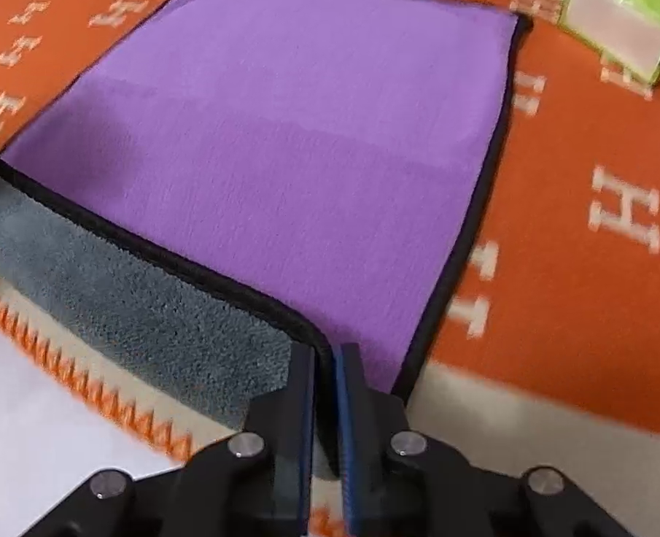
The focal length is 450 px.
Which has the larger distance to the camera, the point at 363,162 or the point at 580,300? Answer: The point at 363,162, by depth.
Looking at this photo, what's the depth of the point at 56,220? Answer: It's roughly 17.9 centimeters from the lens.
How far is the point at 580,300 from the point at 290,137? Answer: Somewhere around 16.6 centimeters.
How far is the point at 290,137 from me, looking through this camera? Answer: Depth: 22.8 centimeters.
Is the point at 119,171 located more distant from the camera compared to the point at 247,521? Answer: yes
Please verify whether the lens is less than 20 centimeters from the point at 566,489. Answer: yes
